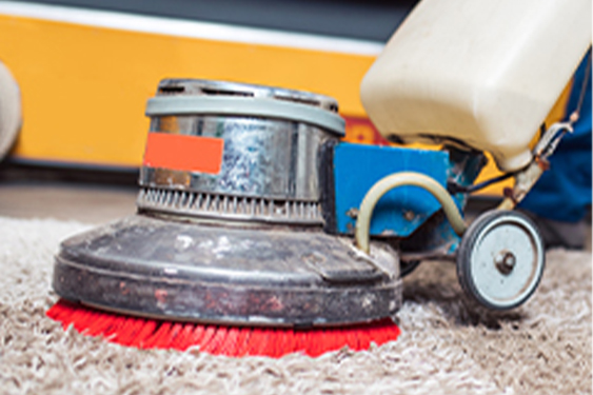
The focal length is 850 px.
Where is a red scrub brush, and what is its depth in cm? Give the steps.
Location: (221, 334)
Edges: (47, 315), (392, 340)
Size in the image = √((392 − 47)² + (340 − 315)²) = 346 px
True size ≈ 41.0 cm
Depth = focal length × true size / size in the image = 850 × 41.0 / 346 = 100.7 cm
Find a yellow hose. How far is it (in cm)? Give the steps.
Location: (401, 182)
Edges: (358, 212), (450, 195)
Size in the image = √((450 − 358)² + (212 − 195)²) = 94 px
True size ≈ 12.1 cm
Depth = focal length × true size / size in the image = 850 × 12.1 / 94 = 109.4 cm
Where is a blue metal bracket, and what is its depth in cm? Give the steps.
Location: (394, 202)
Edges: (335, 186), (446, 185)
Size in the image = √((446 − 335)² + (186 − 185)²) = 111 px
True size ≈ 15.2 cm
Depth = focal length × true size / size in the image = 850 × 15.2 / 111 = 116.4 cm
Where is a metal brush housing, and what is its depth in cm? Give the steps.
Location: (236, 221)
Edges: (62, 243), (388, 247)
Size in the image = √((388 − 62)² + (247 − 243)²) = 326 px
True size ≈ 41.0 cm
Depth = focal length × true size / size in the image = 850 × 41.0 / 326 = 106.9 cm
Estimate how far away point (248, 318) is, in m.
0.99
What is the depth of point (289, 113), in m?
1.09
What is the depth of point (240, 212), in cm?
108.3
